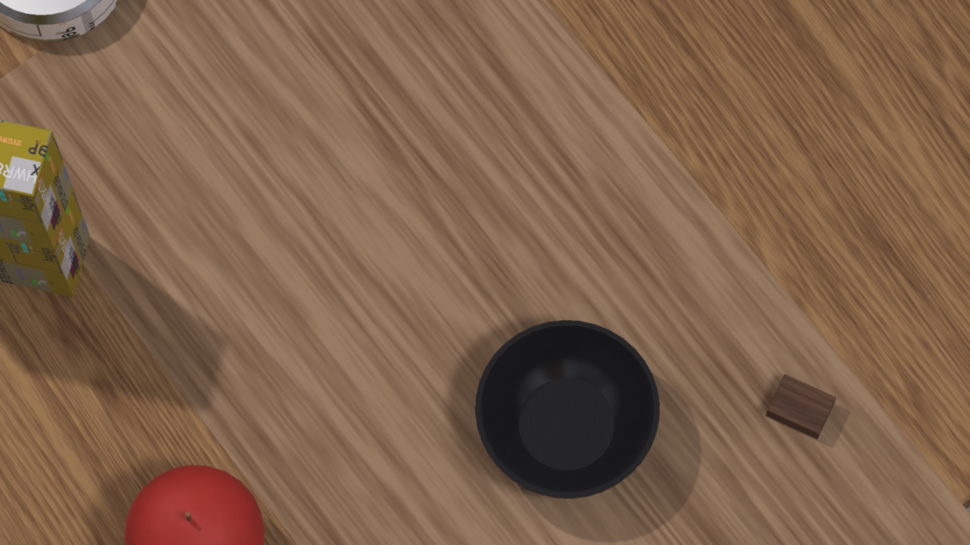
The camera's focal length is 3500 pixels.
(1) Depth reading at the block near (800, 406)?
Options: 8.7 ft | 4.4 ft | 12.2 ft | 6.1 ft
Solution: 6.1 ft
(2) What's the length of the vector from the spot at (42, 146) to the block near (800, 406)?
Options: 1.4 ft | 0.2 ft | 0.4 ft | 0.7 ft
Solution: 1.4 ft
(3) How far away does the spot at (513, 425) sit from the point where this was shot?
Options: 6.2 ft | 3.3 ft
Solution: 6.2 ft
(4) Let me check the distance from the spot at (617, 199) to the bowl near (567, 409).
Options: 0.2 ft | 0.4 ft
Solution: 0.4 ft
(5) Report the depth value at the bowl near (567, 409).
Options: 6.2 ft | 13.4 ft
Solution: 6.2 ft
(6) Can you tell how far the spot at (61, 269) is from the camera?
Options: 3.5 ft | 6.1 ft | 2.0 ft
Solution: 6.1 ft
(7) What's the depth of the spot at (42, 146) in this frame?
Options: 2.8 ft | 4.0 ft | 5.8 ft | 1.9 ft
Solution: 5.8 ft
